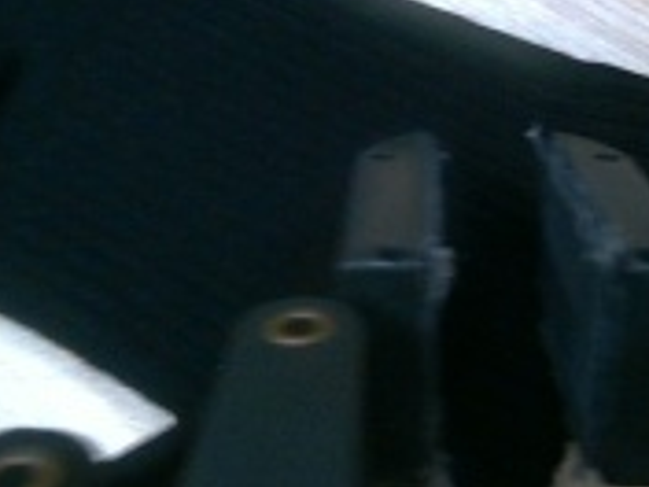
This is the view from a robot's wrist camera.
Please report the distance between the lens and the spot at pixel 12,53. Answer in inches.
5 inches.
Calculate the distance from the spot at pixel 86,285 to the spot at pixel 245,374. Answer in inches.
2 inches.
How far from the camera would you say the spot at pixel 245,374 is (inches)?
3 inches.
Camera-to-spot at pixel 510,330 range (inches)?
4 inches.
Need depth of the spot at pixel 127,94 from the camera. Answer in inches.
5 inches.
Estimate the distance between the camera and the spot at pixel 473,245. Answer in inches.
4 inches.
camera to the spot at pixel 86,285 distance pls
Answer in inches.
4 inches.
